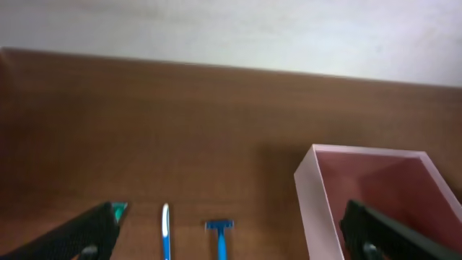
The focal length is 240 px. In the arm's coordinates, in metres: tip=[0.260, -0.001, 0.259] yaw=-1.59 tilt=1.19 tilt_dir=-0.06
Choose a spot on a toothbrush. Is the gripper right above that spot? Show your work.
Toothbrush: at (166, 214)
Going straight down, the gripper lands: below the image
Offset right in the image ≈ -0.071 m
Offset up in the image ≈ 0.101 m
Image right, in the arm's axes = (cos(yaw), sin(yaw)) = (cos(-1.59), sin(-1.59)) = (-0.019, -1.000)
Image up, in the arm's axes = (-sin(yaw), cos(yaw)) = (1.000, -0.019)
Move = offset right * image right + offset up * image up = -0.071 * (-0.019, -1.000) + 0.101 * (1.000, -0.019) = (0.102, 0.069) m
Target = tip + move = (0.260, -0.001) + (0.102, 0.069) = (0.362, 0.068) m
Distance to move = sqrt(0.102^2 + 0.069^2) = 0.123 m
Lined up (within 0.02 m)? 0.123 >= 0.02, so no
